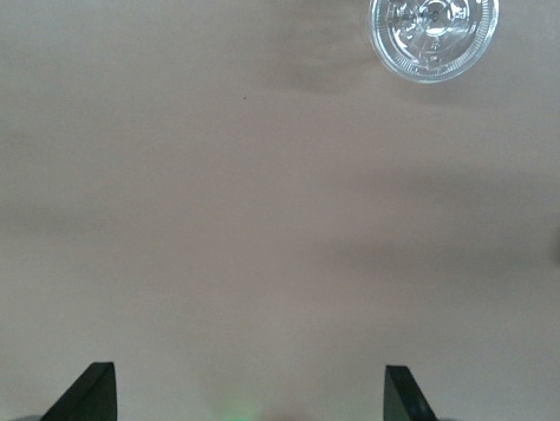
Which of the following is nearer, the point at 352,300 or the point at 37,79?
the point at 37,79

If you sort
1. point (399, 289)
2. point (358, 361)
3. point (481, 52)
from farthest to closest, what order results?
point (358, 361), point (399, 289), point (481, 52)

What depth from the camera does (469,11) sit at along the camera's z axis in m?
0.351

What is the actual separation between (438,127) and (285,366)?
1.238 ft

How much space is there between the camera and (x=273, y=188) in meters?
0.549

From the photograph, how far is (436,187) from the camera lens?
54.8 cm

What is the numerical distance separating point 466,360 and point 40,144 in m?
0.619

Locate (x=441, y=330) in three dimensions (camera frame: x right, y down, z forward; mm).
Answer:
(220, 164, 619)

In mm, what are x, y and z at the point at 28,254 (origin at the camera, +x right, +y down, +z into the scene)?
(-318, 56, 579)

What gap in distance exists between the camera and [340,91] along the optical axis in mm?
509

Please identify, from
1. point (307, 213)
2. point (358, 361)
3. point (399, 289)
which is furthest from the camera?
point (358, 361)

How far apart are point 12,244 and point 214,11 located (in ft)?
1.244

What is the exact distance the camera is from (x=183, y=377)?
2.121 ft

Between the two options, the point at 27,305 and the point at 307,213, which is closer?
the point at 307,213

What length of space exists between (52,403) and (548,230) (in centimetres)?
72.3

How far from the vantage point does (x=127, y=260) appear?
582 millimetres

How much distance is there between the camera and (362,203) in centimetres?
55.6

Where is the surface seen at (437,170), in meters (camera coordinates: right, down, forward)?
(0.188, -0.047, 0.541)

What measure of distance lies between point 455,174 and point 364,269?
6.36 inches

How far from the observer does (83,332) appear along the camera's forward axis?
621 mm

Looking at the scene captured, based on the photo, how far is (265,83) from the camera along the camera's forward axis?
0.505 m

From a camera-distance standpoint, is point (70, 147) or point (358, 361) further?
point (358, 361)

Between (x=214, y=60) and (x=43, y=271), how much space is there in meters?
0.347
